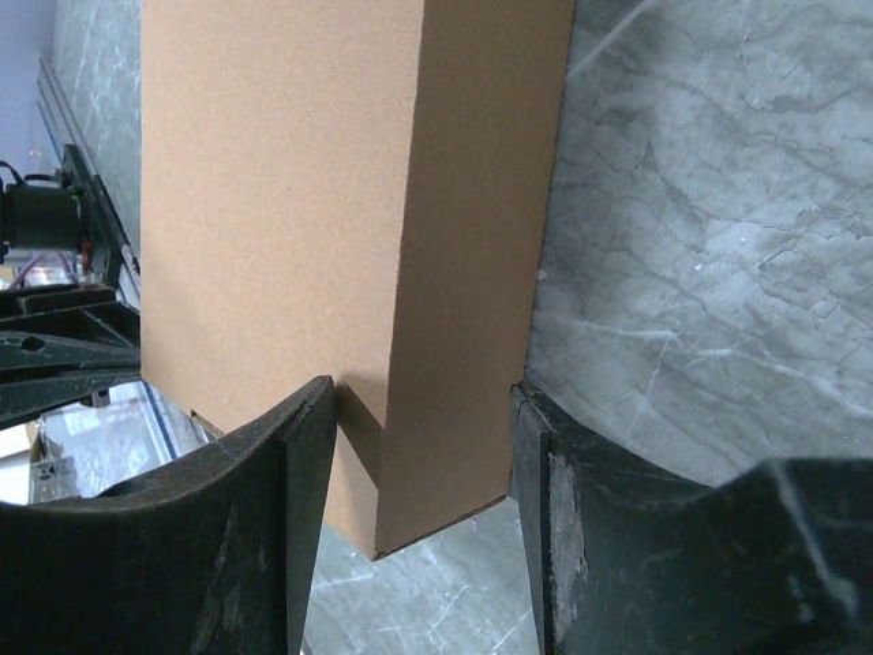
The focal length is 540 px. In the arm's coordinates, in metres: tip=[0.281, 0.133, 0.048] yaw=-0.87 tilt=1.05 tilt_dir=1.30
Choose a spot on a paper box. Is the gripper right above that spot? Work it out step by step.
Paper box: pixel (340, 205)
Where the gripper would land: (435, 384)
Gap right in the image ≈ -0.014 m
Gap up in the image ≈ 0.048 m
Image right, in the arm's axes = (cos(yaw), sin(yaw)) = (cos(-0.87), sin(-0.87)) = (0.645, -0.764)
Image up, in the arm's axes = (-sin(yaw), cos(yaw)) = (0.764, 0.645)
Move = gap right * image right + gap up * image up = -0.014 * (0.645, -0.764) + 0.048 * (0.764, 0.645) = (0.028, 0.042) m
Target = tip + move = (0.281, 0.133) + (0.028, 0.042) = (0.309, 0.175) m
Distance to move = sqrt(0.028^2 + 0.042^2) = 0.050 m
Lined up (within 0.02 m)? 0.050 >= 0.02, so no
